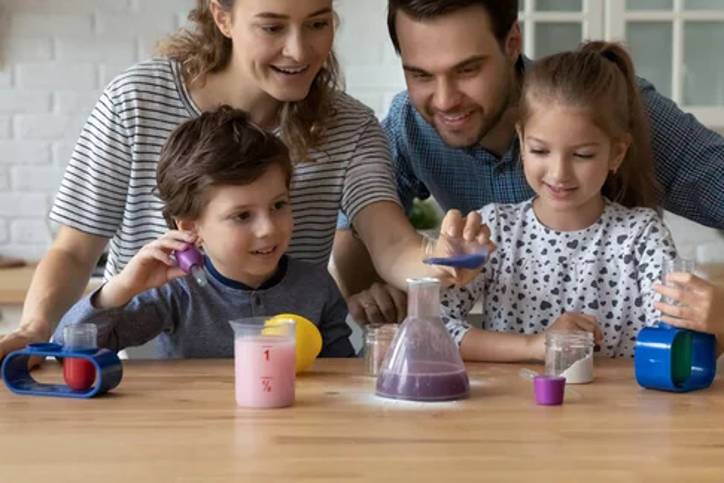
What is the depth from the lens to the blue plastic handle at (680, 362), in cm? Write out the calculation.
Edge pixels: (634, 357), (716, 357)
Actual size across the view ~ 11.8 cm
Size in pixels = 716 - 634 = 82 px
Focal length ~ 1210 px
Depth = focal length * actual size / size in pixels = 1210 * 11.8 / 82 = 174.1 cm
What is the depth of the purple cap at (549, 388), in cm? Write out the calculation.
Edge pixels: (533, 390), (565, 390)
Actual size across the view ~ 4.2 cm
Size in pixels = 565 - 533 = 32 px
Depth = focal length * actual size / size in pixels = 1210 * 4.2 / 32 = 158.8 cm
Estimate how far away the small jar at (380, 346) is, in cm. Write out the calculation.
Edge pixels: (392, 324), (369, 375)
Actual size across the view ~ 8.3 cm
Size in pixels = sqrt((392 - 369)**2 + (375 - 324)**2) = 56 px
Depth = focal length * actual size / size in pixels = 1210 * 8.3 / 56 = 179.3 cm
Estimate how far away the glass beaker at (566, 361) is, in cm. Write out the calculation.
Edge pixels: (569, 332), (569, 384)
Actual size across the view ~ 7.5 cm
Size in pixels = 384 - 332 = 52 px
Depth = focal length * actual size / size in pixels = 1210 * 7.5 / 52 = 174.5 cm
